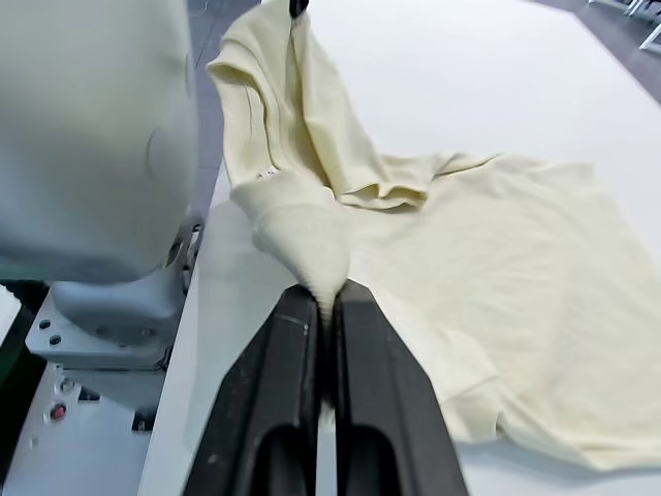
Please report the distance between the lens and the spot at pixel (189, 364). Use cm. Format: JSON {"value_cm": 18.9}
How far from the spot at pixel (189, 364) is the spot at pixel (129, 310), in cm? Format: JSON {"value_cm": 7.4}
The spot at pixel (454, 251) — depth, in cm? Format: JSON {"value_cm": 26.3}
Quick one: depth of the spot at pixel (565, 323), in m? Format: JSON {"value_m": 0.235}
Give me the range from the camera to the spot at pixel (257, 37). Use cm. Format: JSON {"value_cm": 18.8}
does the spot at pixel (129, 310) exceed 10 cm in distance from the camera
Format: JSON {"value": true}
